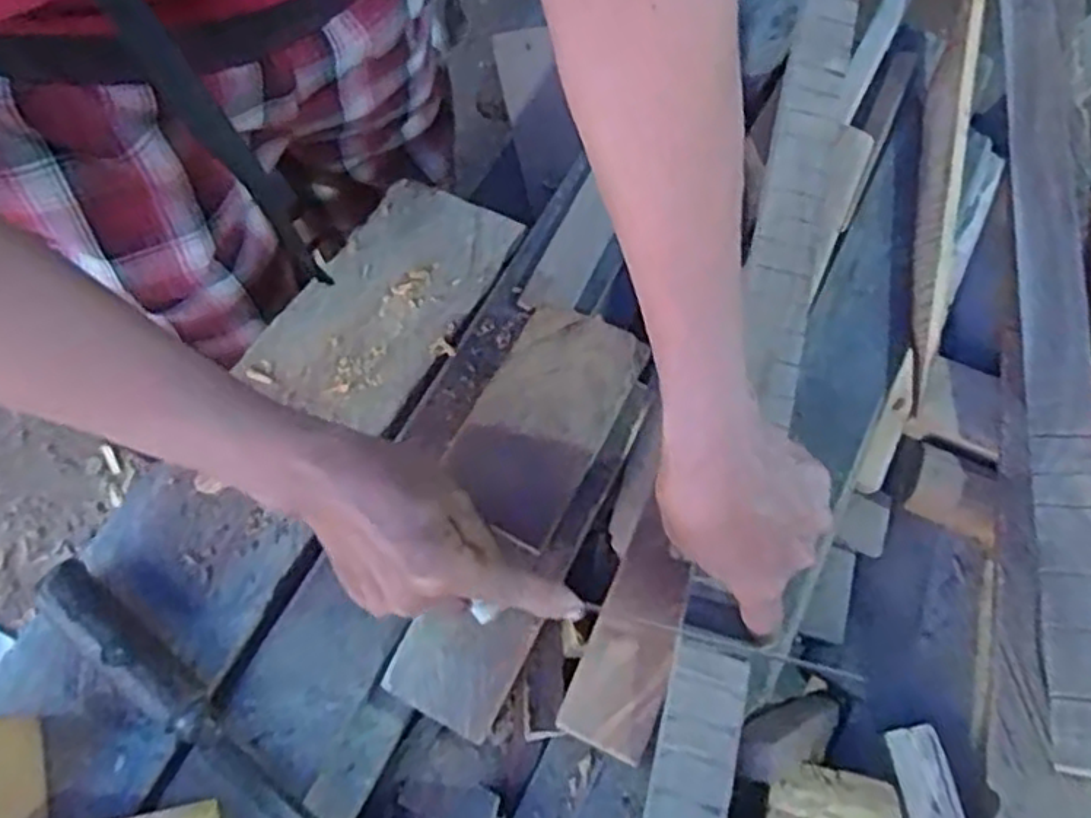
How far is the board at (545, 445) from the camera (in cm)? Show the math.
Endpoints: (602, 319), (486, 523)
Actual size ~ 14.0 cm
Size in the image = sqrt((602 - 486)**2 + (523 - 319)**2) = 235 px
Focal length ~ 850 px
Distance = focal length * actual size / size in the image = 850 * 14.0 / 235 = 50.6 cm
